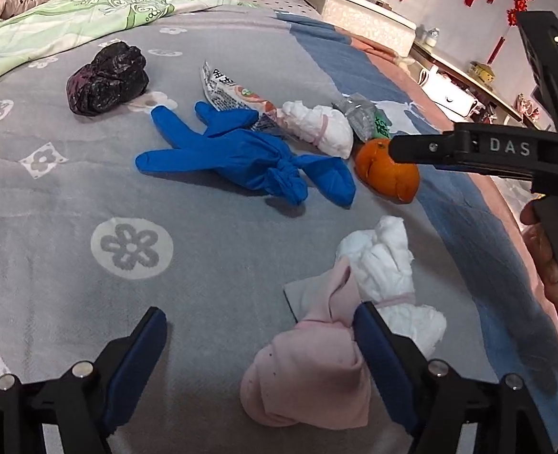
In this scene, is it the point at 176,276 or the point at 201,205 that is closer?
the point at 176,276

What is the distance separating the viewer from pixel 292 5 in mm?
979

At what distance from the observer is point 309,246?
0.179m

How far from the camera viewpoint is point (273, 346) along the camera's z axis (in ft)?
0.321

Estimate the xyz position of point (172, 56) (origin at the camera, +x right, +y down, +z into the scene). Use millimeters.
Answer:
(-134, -223, 318)

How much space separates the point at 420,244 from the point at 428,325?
9.5cm

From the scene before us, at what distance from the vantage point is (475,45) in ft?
6.477

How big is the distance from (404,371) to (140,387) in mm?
82

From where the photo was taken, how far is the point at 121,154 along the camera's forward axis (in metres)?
0.193

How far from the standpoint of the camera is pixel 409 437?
0.110 m

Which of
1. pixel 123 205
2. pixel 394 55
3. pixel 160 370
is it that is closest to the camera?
pixel 160 370

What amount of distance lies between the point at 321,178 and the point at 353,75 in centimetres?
27.6

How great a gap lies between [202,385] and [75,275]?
0.085m

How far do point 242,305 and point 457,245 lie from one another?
7.15 inches

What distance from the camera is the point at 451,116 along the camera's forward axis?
1.936 m

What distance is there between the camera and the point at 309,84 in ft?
1.110

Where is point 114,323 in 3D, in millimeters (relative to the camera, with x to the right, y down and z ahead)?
(-76, 45, 116)

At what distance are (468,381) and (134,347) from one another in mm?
104

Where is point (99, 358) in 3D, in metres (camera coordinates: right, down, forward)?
(-0.055, 0.040, 0.071)

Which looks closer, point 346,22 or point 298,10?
point 298,10

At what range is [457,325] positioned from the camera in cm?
16.2

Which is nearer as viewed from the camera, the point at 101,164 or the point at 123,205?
the point at 123,205

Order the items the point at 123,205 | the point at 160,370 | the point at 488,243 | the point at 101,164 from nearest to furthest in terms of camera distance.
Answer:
1. the point at 160,370
2. the point at 123,205
3. the point at 101,164
4. the point at 488,243
